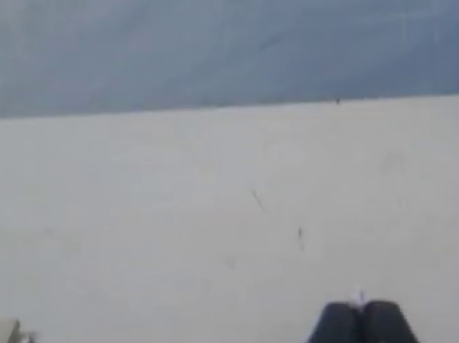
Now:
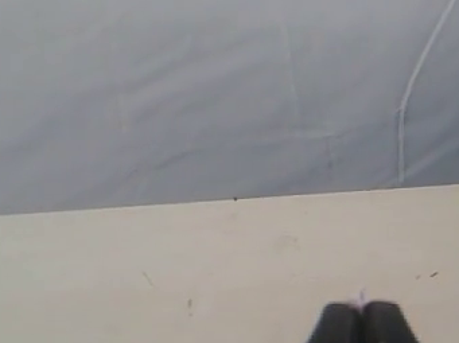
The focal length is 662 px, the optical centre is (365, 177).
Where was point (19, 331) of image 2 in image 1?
[141, 256]
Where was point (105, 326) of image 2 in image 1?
[220, 255]
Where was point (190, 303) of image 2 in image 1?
[298, 233]
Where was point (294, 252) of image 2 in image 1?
[399, 174]
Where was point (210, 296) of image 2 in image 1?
[318, 225]
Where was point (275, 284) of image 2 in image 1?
[381, 214]
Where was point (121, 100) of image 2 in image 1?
out of view
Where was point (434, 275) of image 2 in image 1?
out of view
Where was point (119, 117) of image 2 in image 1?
out of view
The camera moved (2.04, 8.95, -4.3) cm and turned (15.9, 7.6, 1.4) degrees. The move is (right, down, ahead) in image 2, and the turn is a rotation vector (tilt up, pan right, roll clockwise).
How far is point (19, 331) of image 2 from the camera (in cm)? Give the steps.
In image 1: (141, 256)
Lens distortion: small
Corrected for the turn = (141, 256) rotated by (-15.9, -7.6, -1.4) degrees = (19, 473)
Shift in y = 473 - 331 = 142 px
Pixels from centre = 473 - 177 = 296 px
Depth = (focal length × move down - pixels from centre × move ahead) / shift = (662 × 8.95 - 296 × (-4.3)) / 142 = (5924.9 - (-1272.8)) / 142 = 7197.7 / 142 = 50.7 cm
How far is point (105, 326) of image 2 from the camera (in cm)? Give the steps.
In image 1: (220, 255)
Lens distortion: small
Corrected for the turn = (220, 255) rotated by (-15.9, -7.6, -1.4) degrees = (113, 466)
Shift in y = 466 - 326 = 140 px
Pixels from centre = 466 - 177 = 289 px
Depth = (focal length × move down - pixels from centre × move ahead) / shift = (662 × 8.95 - 289 × (-4.3)) / 140 = (5924.9 - (-1242.7)) / 140 = 7167.6 / 140 = 51.2 cm
